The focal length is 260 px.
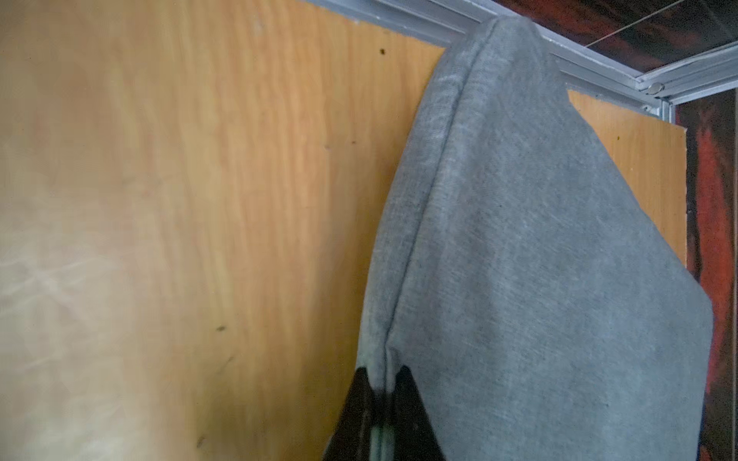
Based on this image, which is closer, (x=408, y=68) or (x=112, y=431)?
(x=112, y=431)

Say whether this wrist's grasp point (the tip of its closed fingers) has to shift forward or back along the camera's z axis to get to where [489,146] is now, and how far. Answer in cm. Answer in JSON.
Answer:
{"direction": "forward", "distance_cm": 2.0}

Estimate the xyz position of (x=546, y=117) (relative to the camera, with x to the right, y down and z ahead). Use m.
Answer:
(0.088, -0.053, 0.130)

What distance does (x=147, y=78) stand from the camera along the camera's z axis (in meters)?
0.08

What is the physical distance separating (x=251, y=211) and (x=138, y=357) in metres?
0.05

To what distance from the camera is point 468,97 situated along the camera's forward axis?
4.50 inches

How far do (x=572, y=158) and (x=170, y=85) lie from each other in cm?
17.9

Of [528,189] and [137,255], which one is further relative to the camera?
[528,189]

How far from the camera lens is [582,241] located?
132 mm

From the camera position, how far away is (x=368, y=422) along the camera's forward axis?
71 millimetres

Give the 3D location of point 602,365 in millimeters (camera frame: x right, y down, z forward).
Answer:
(116, 64, 130)

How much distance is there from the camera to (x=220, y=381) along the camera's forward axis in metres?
0.09

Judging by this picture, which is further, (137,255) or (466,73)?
(466,73)

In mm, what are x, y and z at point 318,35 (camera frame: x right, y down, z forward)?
(-21, -72, 102)

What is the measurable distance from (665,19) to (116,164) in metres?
0.43

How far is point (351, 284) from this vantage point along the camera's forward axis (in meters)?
0.11

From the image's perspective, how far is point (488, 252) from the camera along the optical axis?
109 mm

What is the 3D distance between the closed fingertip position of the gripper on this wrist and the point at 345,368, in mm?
17

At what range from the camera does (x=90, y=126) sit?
0.07 m

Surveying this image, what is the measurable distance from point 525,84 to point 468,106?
1.44 inches

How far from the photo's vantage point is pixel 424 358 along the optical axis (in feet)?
0.34

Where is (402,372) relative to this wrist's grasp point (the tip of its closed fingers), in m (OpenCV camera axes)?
(0.010, -0.006, -0.008)

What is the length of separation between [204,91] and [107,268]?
2.27 inches

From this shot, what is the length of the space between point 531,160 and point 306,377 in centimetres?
13.3

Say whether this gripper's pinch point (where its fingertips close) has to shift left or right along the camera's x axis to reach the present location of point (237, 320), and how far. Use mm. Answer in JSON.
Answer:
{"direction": "left", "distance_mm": 47}
